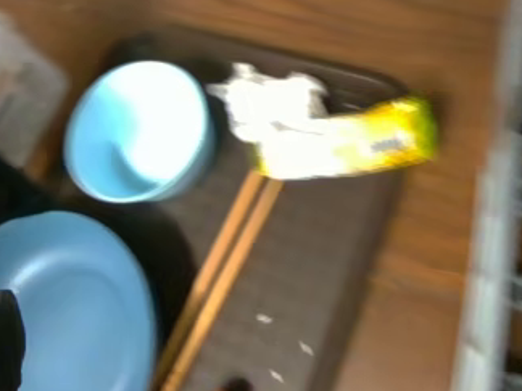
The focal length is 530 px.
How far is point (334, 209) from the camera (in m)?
0.403
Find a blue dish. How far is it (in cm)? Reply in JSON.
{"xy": [52, 256], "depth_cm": 43.9}
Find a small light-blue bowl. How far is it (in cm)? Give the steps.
Position in the image: (140, 135)
Edge pixels: (66, 131), (213, 131)
Size in the image = 213 - 66 = 147 px
Real size ~ 12.4 cm
Distance = focal length * real size / size in the image = 530 * 12.4 / 147 = 44.7 cm
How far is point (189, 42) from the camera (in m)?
0.496
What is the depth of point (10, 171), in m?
0.417
